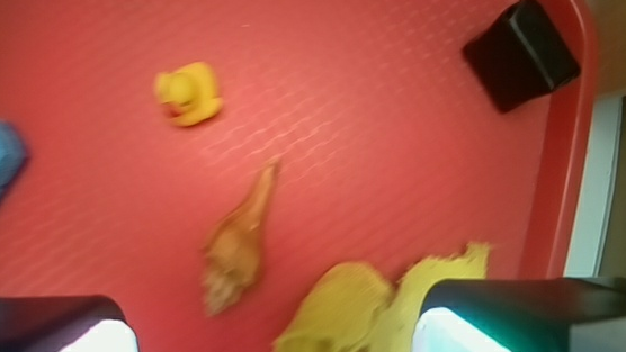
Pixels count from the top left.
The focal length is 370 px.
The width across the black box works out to 4.7 centimetres.
